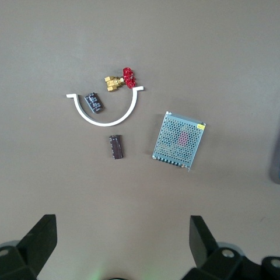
Does the ray from the fingers go within 0.8 inches of the dark brown block located at 117,146?
=> No
From this vantage point, how far off is the dark brown block located at 117,146, in inches?
=> Approximately 23.5 inches
